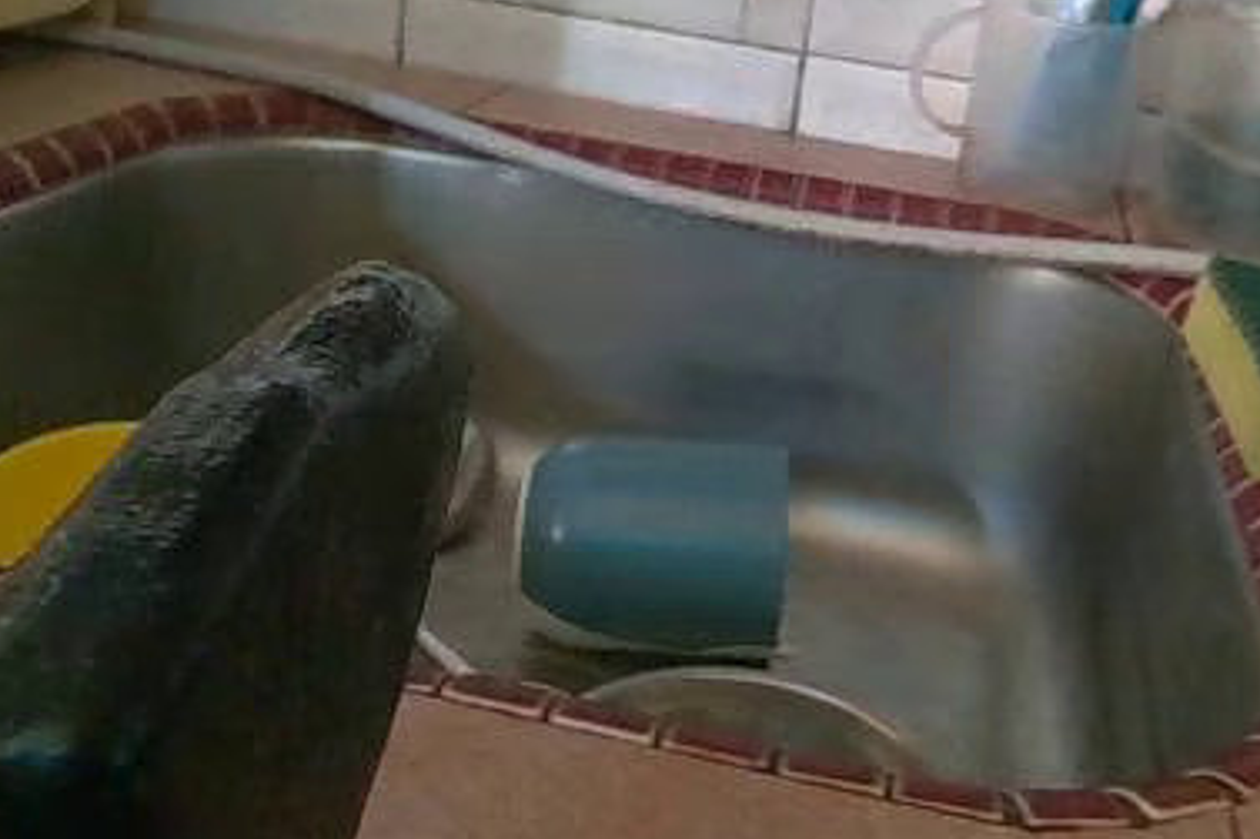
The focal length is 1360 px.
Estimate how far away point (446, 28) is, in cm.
62.1
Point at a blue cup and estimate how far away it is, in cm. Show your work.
Position in the image: (653, 536)
Endpoints: (519, 539), (786, 551)
Apparent span = sqrt((786 - 519)**2 + (551 - 539)**2) = 267 px
Real span ~ 9.2 cm
Depth = focal length * real span / apparent span = 1360 * 9.2 / 267 = 46.9 cm
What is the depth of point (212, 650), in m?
0.061
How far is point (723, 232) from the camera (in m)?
0.531
